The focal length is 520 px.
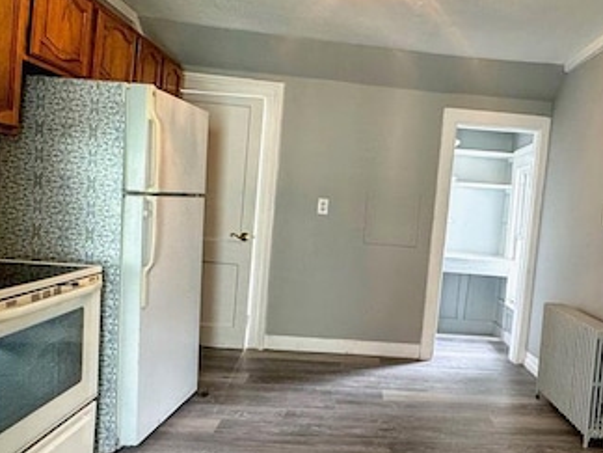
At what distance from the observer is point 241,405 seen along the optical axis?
3.11 meters

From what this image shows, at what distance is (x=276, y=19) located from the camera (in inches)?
136

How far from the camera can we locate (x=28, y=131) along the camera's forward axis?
2.50 metres

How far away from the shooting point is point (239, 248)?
429 centimetres

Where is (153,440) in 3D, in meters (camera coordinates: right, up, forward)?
(-0.67, -1.03, 2.66)

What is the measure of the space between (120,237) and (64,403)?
696 mm

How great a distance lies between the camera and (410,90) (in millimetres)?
3985

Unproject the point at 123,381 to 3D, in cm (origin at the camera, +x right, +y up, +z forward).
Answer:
(-76, -69, 252)

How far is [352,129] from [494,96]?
3.75 ft

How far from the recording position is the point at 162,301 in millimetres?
2679

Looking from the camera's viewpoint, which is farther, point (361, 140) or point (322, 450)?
point (361, 140)

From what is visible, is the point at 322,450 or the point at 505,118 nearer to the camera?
the point at 322,450

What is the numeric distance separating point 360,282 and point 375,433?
158 cm

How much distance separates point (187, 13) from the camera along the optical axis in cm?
361

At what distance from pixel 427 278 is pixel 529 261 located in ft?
2.74

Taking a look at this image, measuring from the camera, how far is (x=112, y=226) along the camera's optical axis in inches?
96.9

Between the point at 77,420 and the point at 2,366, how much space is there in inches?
22.0

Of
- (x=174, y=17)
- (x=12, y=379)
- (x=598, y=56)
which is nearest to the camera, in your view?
(x=12, y=379)

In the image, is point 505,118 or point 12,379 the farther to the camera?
point 505,118

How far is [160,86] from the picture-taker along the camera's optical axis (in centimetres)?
374

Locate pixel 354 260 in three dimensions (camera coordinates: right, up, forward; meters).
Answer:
(0.46, -0.27, 4.16)

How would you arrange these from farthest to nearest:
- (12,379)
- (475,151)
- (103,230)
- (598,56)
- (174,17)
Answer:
1. (475,151)
2. (174,17)
3. (598,56)
4. (103,230)
5. (12,379)

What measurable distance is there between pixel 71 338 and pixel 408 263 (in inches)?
101
